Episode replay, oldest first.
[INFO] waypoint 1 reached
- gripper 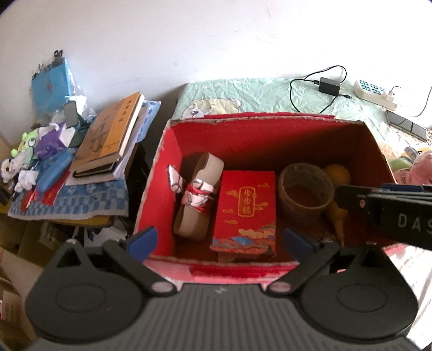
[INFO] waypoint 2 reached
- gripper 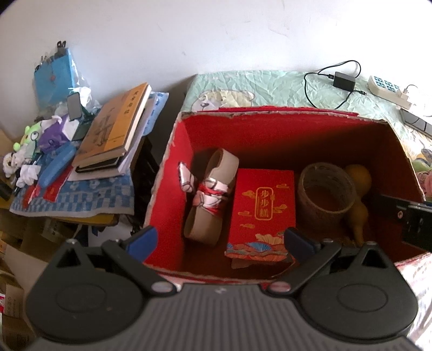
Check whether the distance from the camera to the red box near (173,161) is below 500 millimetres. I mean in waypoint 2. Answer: yes
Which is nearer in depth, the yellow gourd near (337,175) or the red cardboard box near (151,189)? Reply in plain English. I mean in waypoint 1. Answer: Looks like the red cardboard box.
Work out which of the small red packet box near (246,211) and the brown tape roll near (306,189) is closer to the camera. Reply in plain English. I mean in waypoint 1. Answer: Looks like the small red packet box.
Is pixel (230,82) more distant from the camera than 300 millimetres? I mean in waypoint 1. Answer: yes
